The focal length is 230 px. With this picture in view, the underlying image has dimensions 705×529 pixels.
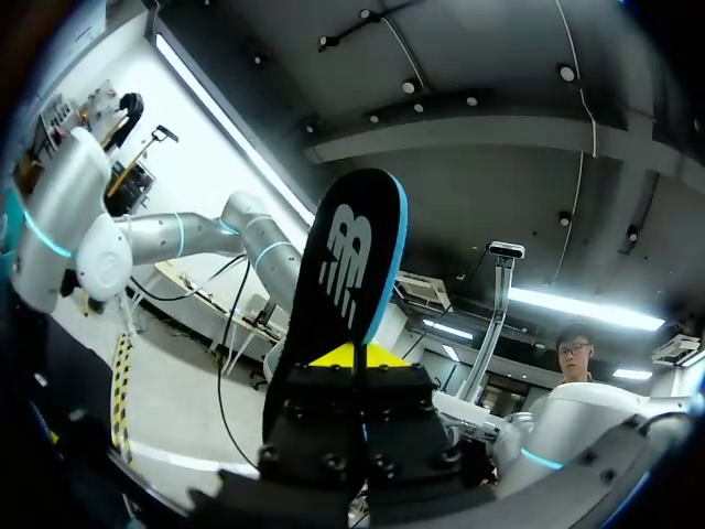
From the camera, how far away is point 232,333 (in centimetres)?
269.0

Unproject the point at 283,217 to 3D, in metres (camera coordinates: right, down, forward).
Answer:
(-1.108, -0.630, 3.332)

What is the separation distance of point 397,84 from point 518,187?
1.619 metres

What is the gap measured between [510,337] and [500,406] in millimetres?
2468

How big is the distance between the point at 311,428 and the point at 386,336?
5.539m

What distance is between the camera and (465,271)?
3.768 m

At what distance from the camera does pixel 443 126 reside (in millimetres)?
1537

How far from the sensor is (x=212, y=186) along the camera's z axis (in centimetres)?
245.9

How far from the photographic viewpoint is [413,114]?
1.726 m

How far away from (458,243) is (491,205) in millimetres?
1012

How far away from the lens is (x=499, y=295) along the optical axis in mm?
565

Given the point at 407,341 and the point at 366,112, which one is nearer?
the point at 366,112

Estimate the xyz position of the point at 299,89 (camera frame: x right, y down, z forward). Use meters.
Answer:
(-0.739, -2.148, 2.298)

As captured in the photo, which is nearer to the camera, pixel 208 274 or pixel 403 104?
pixel 403 104

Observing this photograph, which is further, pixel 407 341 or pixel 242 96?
pixel 407 341

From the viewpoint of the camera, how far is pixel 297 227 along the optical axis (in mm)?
3553

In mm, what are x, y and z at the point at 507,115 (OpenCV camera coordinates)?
(1017, -981, 1102)

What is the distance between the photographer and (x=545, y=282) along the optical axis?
8.937 feet

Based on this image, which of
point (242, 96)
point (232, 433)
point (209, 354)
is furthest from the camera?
point (209, 354)

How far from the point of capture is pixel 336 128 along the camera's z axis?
8.404ft

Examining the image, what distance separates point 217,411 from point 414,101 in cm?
344.5

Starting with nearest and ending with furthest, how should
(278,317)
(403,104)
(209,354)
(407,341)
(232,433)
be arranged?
(232,433) → (403,104) → (209,354) → (278,317) → (407,341)

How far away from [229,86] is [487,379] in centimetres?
818.3
